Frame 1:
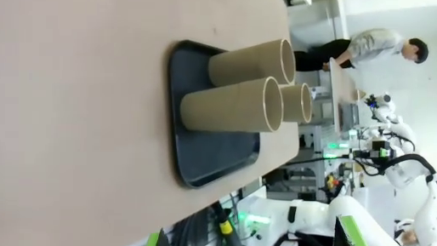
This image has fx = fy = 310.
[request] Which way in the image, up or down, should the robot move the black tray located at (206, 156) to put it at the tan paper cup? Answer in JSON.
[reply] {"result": "up"}
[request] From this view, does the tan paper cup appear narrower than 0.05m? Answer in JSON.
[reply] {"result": false}
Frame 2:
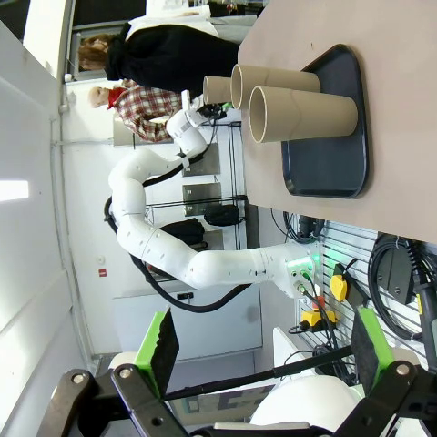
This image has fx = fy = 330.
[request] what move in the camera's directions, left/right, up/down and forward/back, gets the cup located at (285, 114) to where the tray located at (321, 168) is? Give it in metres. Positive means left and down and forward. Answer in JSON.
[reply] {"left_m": -0.088, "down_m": 0.042, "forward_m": 0.188}
